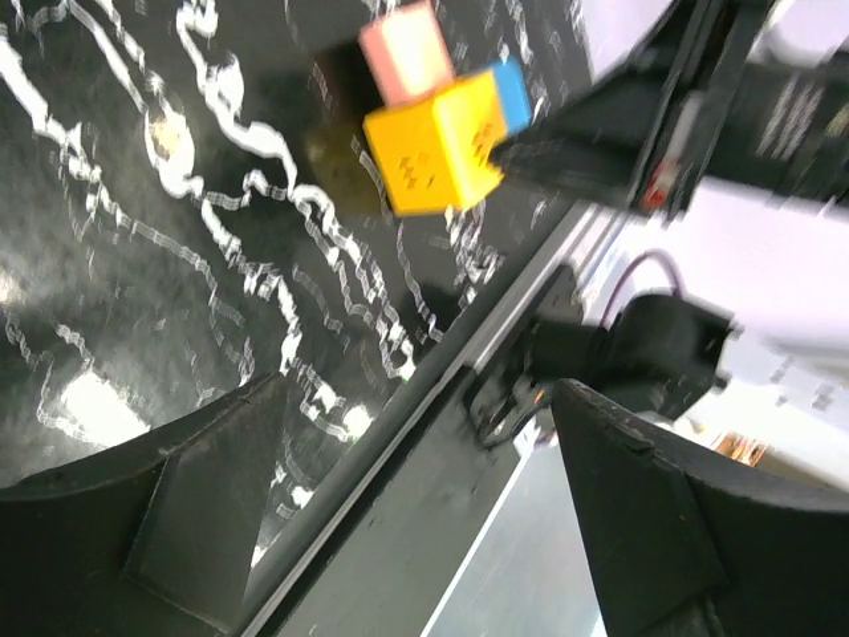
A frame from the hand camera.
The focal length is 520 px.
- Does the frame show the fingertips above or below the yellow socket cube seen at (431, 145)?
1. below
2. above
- 1
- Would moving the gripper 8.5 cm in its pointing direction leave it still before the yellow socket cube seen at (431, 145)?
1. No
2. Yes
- 2
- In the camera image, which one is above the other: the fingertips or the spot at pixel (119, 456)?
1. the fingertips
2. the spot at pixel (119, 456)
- 1
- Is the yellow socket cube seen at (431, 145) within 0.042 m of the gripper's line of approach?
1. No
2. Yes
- 2
